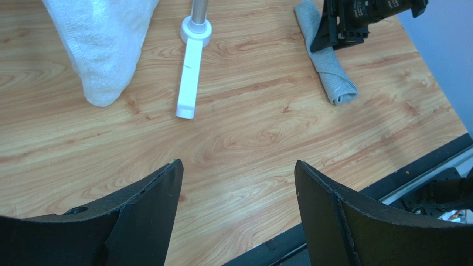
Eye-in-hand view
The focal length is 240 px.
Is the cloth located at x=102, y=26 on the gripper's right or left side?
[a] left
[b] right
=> [a] left
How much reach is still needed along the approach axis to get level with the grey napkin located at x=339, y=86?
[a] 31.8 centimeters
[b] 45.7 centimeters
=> [a] 31.8 centimeters
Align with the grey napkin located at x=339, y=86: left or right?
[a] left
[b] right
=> [b] right
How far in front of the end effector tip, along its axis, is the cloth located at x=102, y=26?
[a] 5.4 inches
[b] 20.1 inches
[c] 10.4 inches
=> [a] 5.4 inches
